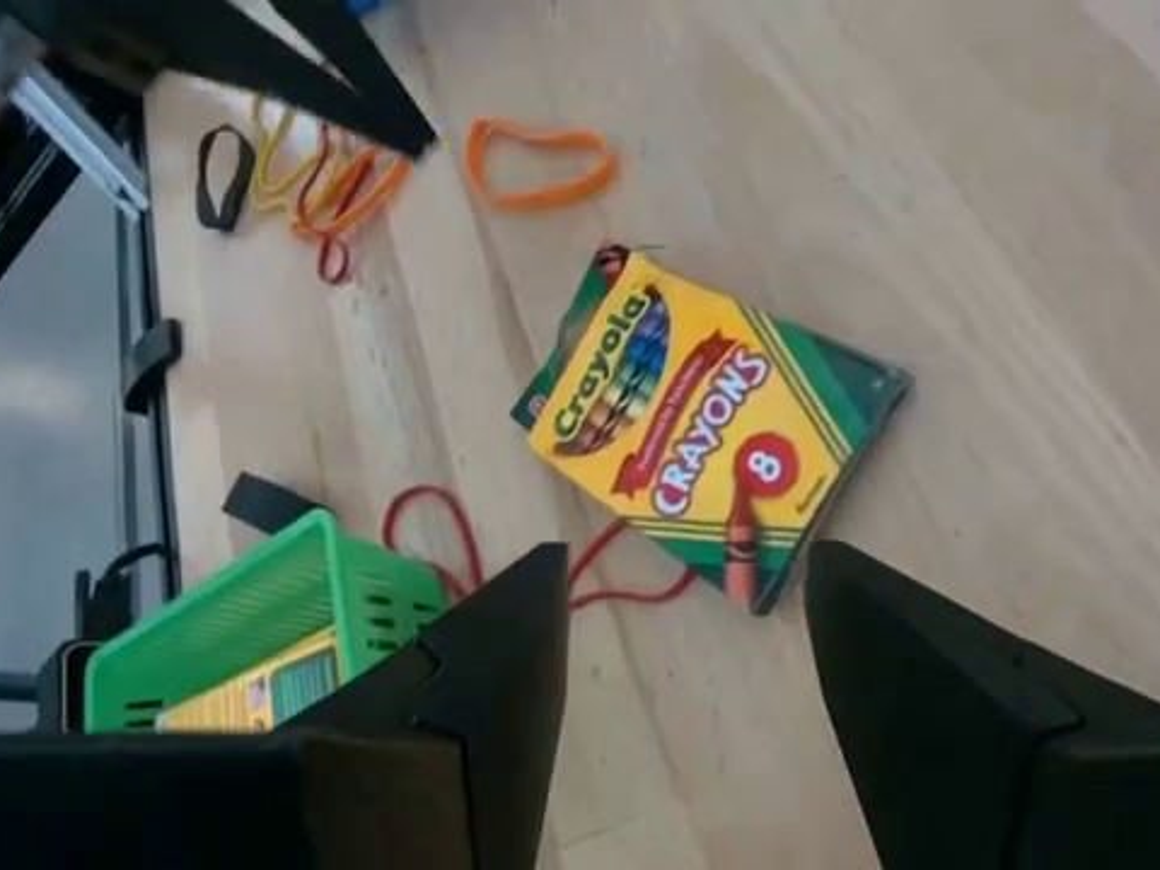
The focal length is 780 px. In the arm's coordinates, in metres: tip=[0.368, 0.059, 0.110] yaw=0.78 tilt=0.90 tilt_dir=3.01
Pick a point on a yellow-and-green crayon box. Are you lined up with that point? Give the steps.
Yellow-and-green crayon box: pixel (694, 399)
Where the gripper would land if it went straight down: (914, 619)
Error right in the picture ≈ -0.048 m
Error up in the picture ≈ 0.062 m
Picture right, in the arm's axes = (cos(yaw), sin(yaw)) = (cos(0.78), sin(0.78)) = (0.711, 0.703)
Picture up, in the arm's axes = (-sin(yaw), cos(yaw)) = (-0.703, 0.711)
Move = error right × picture right + error up × picture up = -0.048 × (0.711, 0.703) + 0.062 × (-0.703, 0.711) = (-0.078, 0.010) m
Goal = tip + move = (0.368, 0.059) + (-0.078, 0.010) = (0.290, 0.069) m
Distance to move = √((-0.078)² + 0.010²) = 0.079 m
Lined up (within 0.02 m)? 0.079 ≥ 0.02, so no
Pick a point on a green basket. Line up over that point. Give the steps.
Green basket: pixel (250, 631)
Where the gripper would land if it went straight down: (914, 619)
Error right in the picture ≈ -0.224 m
Error up in the picture ≈ 0.002 m
Picture right, in the arm's axes = (cos(yaw), sin(yaw)) = (cos(0.78), sin(0.78)) = (0.711, 0.703)
Picture up, in the arm's axes = (-sin(yaw), cos(yaw)) = (-0.703, 0.711)
Move = error right × picture right + error up × picture up = -0.224 × (0.711, 0.703) + 0.002 × (-0.703, 0.711) = (-0.161, -0.156) m
Goal = tip + move = (0.368, 0.059) + (-0.161, -0.156) = (0.207, -0.097) m
Distance to move = √((-0.161)² + (-0.156)²) = 0.224 m
Lined up already (within 0.02 m)? 0.224 ≥ 0.02, so no
